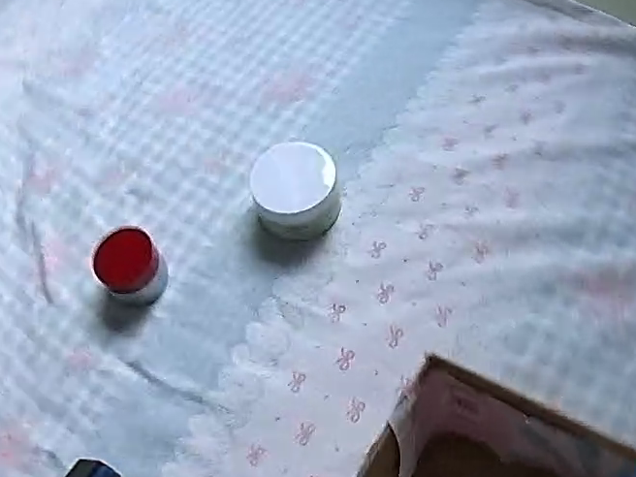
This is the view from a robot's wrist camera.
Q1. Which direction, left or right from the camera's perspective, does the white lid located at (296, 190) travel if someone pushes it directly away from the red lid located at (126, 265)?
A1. Right

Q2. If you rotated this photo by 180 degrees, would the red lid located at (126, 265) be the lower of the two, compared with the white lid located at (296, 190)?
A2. No

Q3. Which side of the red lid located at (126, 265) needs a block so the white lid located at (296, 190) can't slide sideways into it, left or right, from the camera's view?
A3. Right

